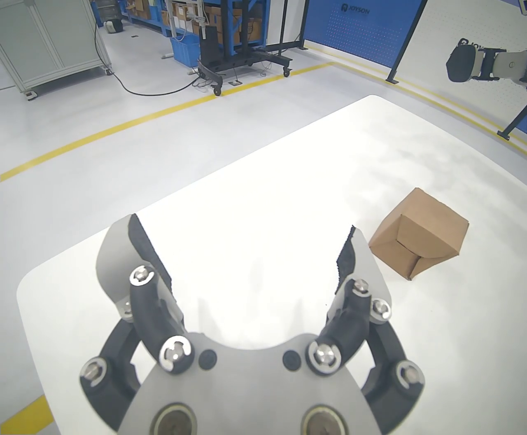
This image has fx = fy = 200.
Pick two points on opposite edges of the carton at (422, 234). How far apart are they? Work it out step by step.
Real span ~ 11.4 cm
Opposite edges: (395, 271), (445, 205)
Apparent span = sqrt((445 - 395)**2 + (271 - 205)**2) = 83 px
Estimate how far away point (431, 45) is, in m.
1.958
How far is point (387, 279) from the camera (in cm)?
28.1
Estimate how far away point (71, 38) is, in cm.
172.5
